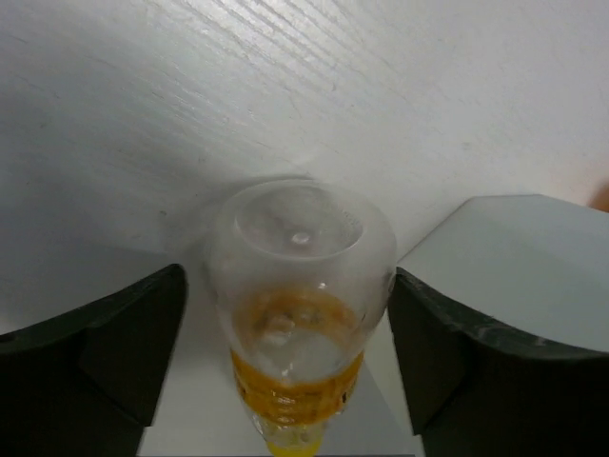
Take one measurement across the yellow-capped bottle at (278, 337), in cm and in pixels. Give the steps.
Actual span ≈ 10.3 cm
Edge pixels: (253, 421), (324, 185)
Span in the image = sqrt((324 - 253)^2 + (421 - 185)^2) = 246 px
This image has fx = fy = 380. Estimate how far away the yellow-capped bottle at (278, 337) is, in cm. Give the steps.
Depth = focal length * actual span / span in the image = 380 * 10.3 / 246 = 15.9 cm
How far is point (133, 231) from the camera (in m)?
0.140
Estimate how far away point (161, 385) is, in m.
0.125
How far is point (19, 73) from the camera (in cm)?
10.6
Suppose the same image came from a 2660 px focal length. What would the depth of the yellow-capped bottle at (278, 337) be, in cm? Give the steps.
Depth = focal length * actual span / span in the image = 2660 * 10.3 / 246 = 111.4 cm
